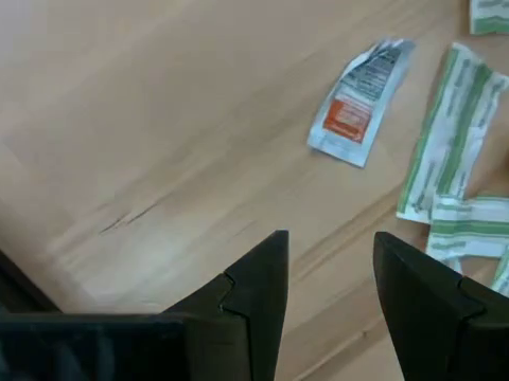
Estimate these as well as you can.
Q1. Is the lone orange-marked packet too wide to fit in the gripper, which opens to 60mm? (Y/N)
A1. N

Q2. Judging by the photo, is the lone orange-marked packet more to the left or more to the right than the green-and-white strips?
A2. left

